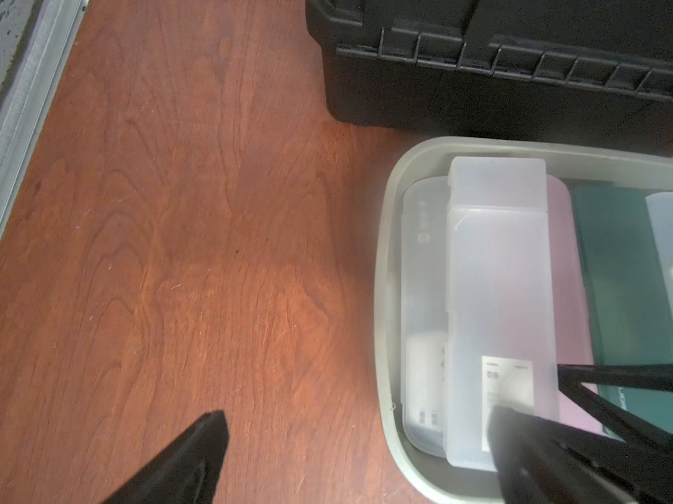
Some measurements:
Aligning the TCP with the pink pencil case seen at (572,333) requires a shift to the right.
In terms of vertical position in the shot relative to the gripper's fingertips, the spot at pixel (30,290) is further up.
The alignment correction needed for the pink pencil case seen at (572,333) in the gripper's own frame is 0.174 meters right and 0.067 meters down.
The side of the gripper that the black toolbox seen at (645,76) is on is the right.
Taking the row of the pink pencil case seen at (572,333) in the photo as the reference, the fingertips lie below it.
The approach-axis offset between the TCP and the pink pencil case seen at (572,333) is 0.118 meters.
